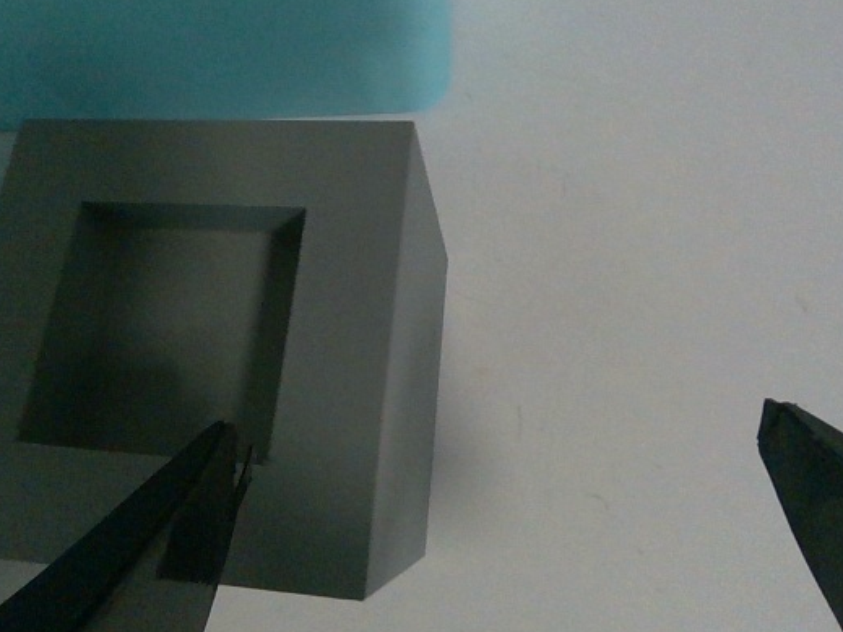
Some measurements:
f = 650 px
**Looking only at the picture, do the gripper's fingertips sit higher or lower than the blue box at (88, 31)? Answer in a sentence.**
In the picture, the gripper's fingertips appear lower than the blue box at (88, 31).

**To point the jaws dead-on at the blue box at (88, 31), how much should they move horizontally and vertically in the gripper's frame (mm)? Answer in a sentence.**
To line the gripper up with the blue box at (88, 31) in its own frame, it should move 103 millimeters to the left and 40 millimeters up.

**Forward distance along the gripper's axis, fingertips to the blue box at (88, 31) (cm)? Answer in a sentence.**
The remaining forward travel before the fingers are even with the blue box at (88, 31) is 11.8 centimeters.

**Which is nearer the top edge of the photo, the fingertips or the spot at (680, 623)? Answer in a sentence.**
The fingertips are nearer the top of the photo than the spot at (680, 623).

